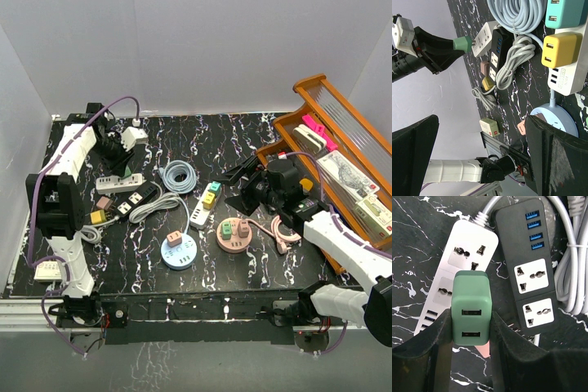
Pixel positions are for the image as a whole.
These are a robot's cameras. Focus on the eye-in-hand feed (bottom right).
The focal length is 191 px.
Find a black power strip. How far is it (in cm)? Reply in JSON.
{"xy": [528, 246], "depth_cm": 19.5}
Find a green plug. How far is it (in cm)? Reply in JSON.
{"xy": [471, 287], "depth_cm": 12.7}
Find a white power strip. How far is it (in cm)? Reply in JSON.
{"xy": [468, 253], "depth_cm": 19.8}
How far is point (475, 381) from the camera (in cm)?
31.0
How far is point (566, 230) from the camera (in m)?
0.202
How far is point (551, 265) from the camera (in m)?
0.204
